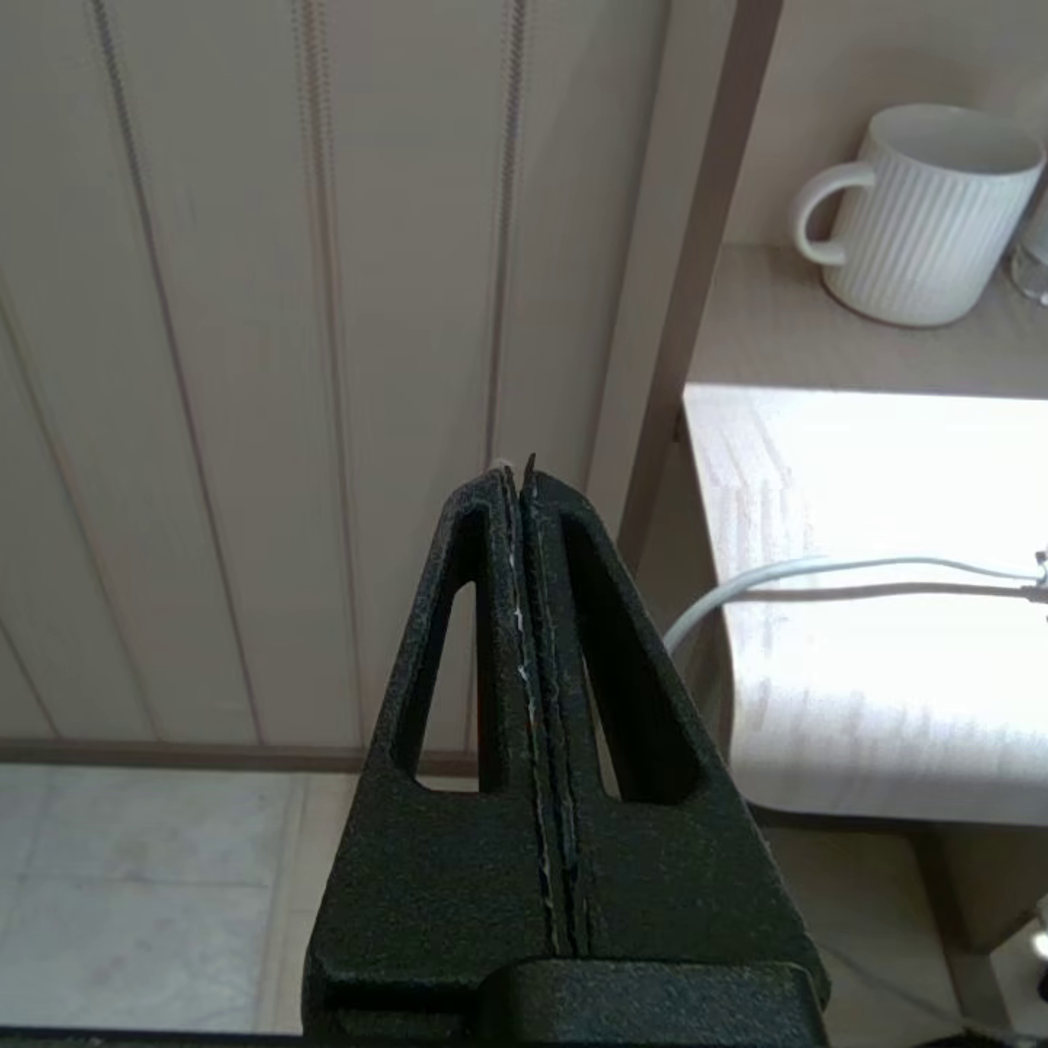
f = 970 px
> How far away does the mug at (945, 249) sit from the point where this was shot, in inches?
22.0 in
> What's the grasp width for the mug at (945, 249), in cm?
10.9 cm
